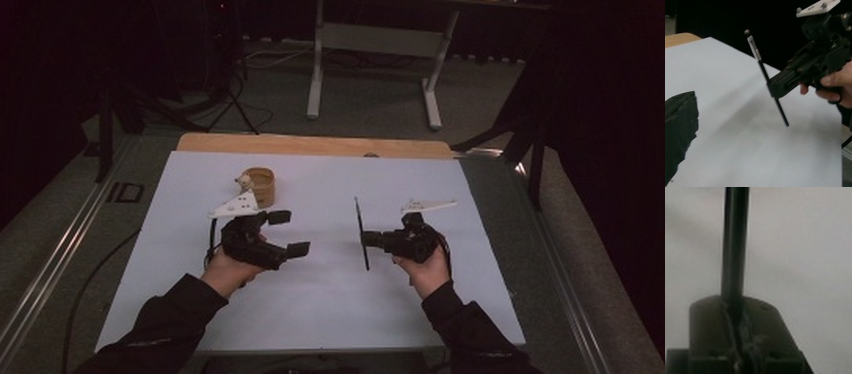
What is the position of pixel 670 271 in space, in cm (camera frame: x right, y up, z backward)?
(-7.2, 0.7, -30.8)

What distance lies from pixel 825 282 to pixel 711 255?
0.315ft

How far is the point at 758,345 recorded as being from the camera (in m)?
0.079

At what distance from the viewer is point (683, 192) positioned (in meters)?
0.376

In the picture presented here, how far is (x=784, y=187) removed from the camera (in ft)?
1.092

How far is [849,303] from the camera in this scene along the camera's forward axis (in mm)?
241

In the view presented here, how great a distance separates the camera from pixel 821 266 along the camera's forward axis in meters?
0.266

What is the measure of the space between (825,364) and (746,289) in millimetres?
82

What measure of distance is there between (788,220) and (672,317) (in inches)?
4.53

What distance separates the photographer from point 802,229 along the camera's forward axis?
0.295 metres

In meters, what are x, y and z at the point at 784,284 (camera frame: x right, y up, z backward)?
(0.017, -0.003, -0.265)

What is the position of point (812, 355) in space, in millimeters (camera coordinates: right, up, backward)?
(30, -44, -224)

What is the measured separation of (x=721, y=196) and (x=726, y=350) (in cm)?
29.1

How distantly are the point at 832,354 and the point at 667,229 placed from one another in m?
0.198

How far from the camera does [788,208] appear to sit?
1.029 feet

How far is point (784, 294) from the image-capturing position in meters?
0.259

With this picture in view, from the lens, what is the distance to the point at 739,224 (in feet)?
0.258
